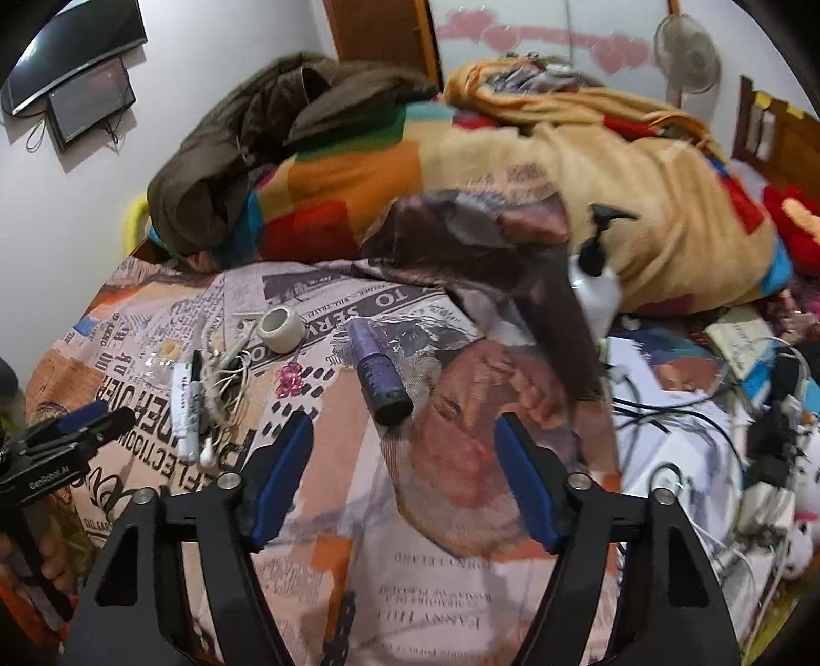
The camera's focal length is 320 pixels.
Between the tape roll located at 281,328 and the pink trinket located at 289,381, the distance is 1.7 inches.
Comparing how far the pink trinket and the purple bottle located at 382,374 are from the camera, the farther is the pink trinket.
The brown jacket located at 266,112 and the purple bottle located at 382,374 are 17.9 inches apart.
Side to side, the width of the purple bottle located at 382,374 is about 1.0 inches.
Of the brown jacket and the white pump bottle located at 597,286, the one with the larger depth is the brown jacket.
